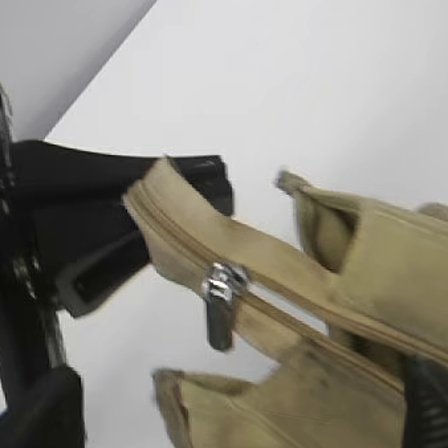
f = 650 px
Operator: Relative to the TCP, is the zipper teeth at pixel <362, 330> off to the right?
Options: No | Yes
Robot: Yes
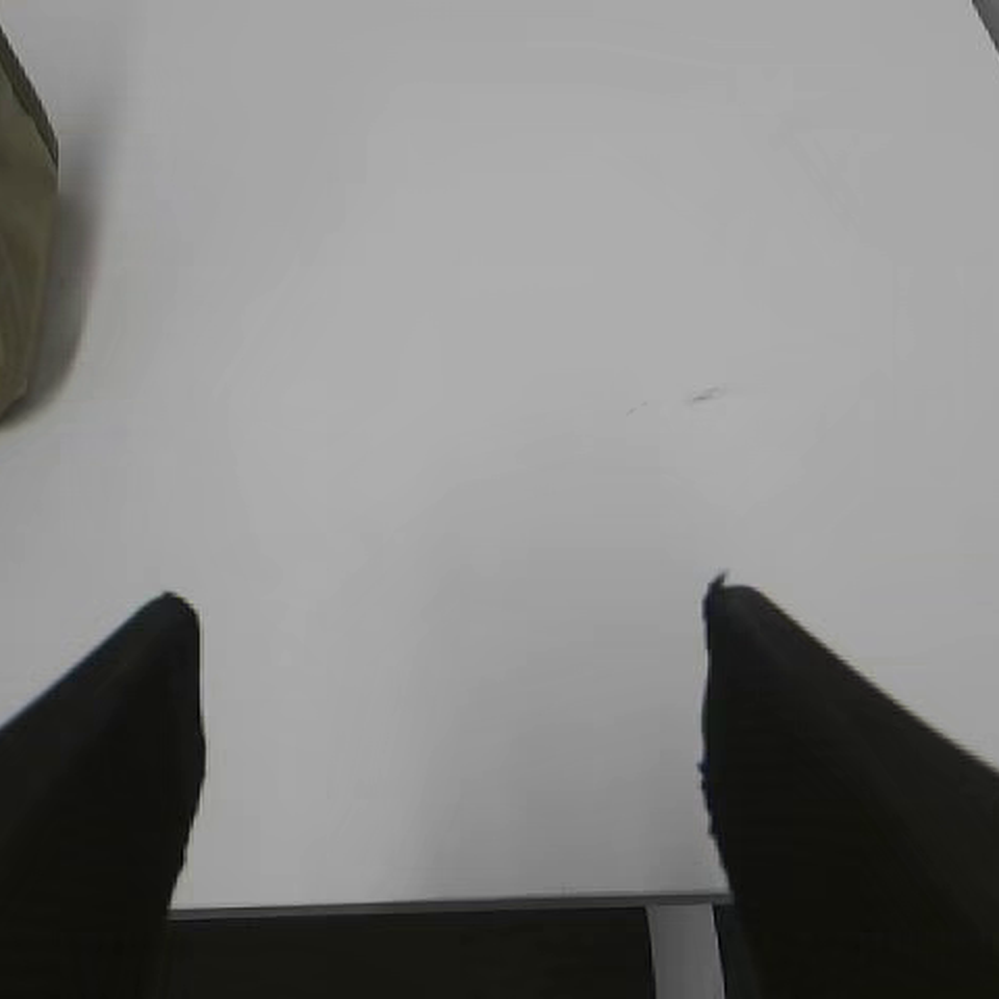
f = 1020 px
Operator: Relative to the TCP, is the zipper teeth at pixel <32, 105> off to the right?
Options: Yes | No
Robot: No
